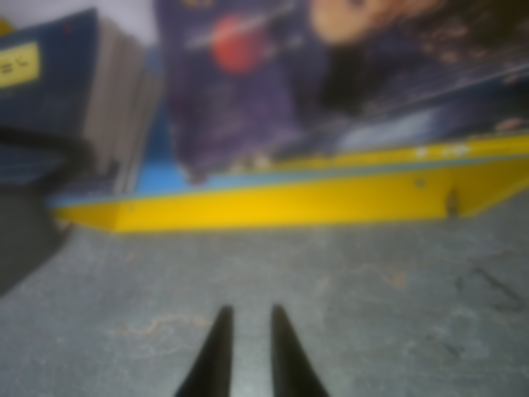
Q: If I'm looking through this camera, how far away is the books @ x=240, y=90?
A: Roughly 12.2 cm.
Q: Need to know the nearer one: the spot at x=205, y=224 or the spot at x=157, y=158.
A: It looks like the spot at x=157, y=158 is nearer.
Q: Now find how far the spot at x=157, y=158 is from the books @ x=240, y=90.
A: My estimate is 13.0 cm.
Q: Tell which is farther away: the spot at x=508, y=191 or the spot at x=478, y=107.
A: It's the spot at x=508, y=191.
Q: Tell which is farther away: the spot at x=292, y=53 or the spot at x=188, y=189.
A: the spot at x=188, y=189
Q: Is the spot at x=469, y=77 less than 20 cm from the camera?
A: Yep.
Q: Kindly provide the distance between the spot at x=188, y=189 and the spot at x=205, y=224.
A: Close to 14.2 cm.
